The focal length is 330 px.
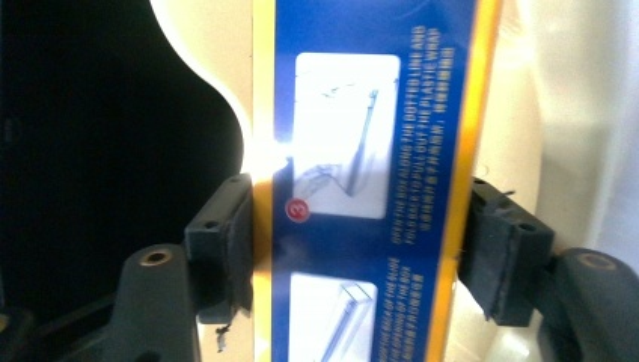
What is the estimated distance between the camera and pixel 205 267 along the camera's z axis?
0.071 meters

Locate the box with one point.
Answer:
[362, 136]

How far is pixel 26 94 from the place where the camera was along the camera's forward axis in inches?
24.64

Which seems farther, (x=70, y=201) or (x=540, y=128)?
(x=70, y=201)

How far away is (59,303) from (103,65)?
1.671 feet

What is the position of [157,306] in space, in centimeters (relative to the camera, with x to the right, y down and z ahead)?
(-2.7, 2.1, 5.5)

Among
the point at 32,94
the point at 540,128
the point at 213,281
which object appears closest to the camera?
the point at 213,281

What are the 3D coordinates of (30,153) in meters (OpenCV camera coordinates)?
(-0.565, -0.054, 0.637)

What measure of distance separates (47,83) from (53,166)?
16.4cm

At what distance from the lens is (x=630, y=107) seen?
6.61 inches

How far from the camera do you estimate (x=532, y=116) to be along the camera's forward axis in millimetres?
200

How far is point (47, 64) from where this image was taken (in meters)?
0.639

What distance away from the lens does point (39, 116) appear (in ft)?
2.099

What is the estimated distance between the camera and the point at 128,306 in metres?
0.055

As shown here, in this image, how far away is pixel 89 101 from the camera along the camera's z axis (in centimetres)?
67.9

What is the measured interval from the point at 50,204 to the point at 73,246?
0.324ft

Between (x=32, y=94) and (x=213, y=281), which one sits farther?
(x=32, y=94)

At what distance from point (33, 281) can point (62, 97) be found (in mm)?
377
